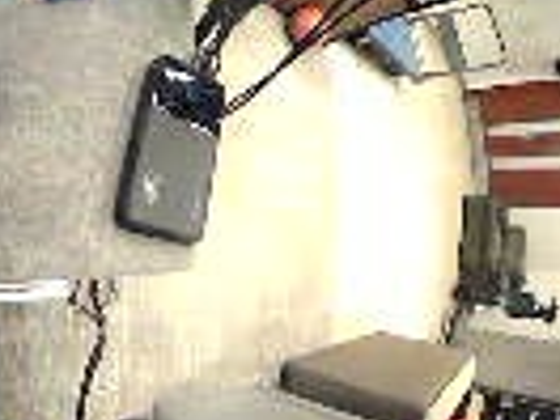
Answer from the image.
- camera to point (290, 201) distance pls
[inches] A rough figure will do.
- 48 inches
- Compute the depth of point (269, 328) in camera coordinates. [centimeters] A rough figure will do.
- 108 centimeters
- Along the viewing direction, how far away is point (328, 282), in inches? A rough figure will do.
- 52 inches
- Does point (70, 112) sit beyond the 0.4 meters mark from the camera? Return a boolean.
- False
